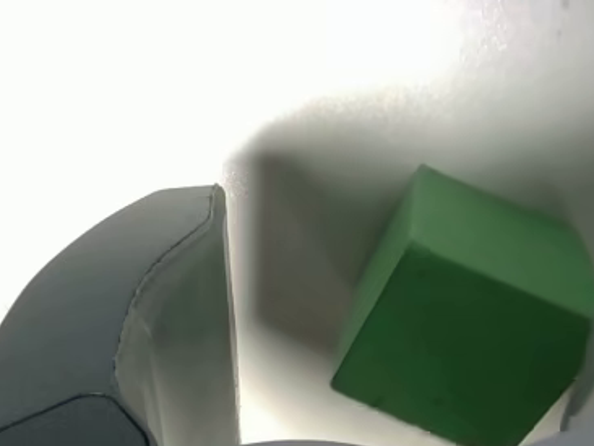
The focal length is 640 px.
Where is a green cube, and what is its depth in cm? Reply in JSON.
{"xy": [466, 315], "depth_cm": 11.7}
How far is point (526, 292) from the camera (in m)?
0.112
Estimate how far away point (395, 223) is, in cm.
14.4
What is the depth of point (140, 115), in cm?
16.4
